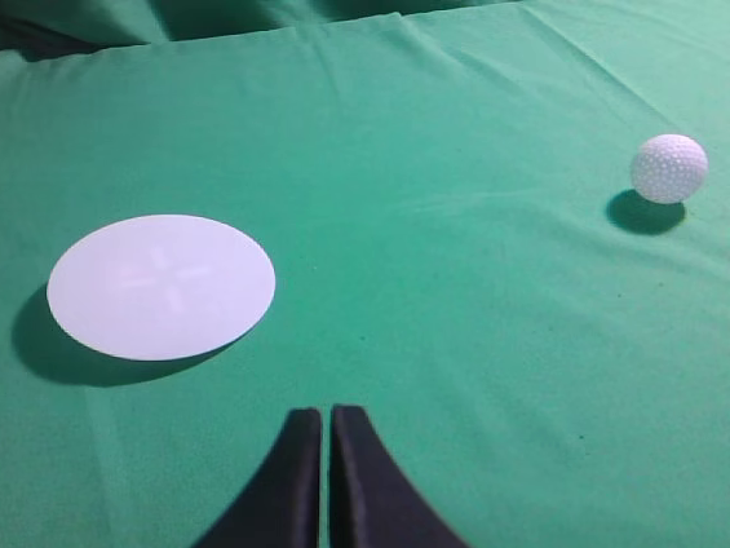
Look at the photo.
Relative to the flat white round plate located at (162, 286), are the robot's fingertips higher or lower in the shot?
Lower.
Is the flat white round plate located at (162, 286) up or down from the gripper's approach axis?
Down.
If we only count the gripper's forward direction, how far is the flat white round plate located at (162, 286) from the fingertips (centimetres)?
21 centimetres.
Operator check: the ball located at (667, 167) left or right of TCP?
Right.
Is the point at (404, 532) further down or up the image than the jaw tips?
Down.
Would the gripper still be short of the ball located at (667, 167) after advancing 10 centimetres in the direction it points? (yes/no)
Yes.
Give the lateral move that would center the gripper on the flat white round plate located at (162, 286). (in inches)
Left: 3 inches.
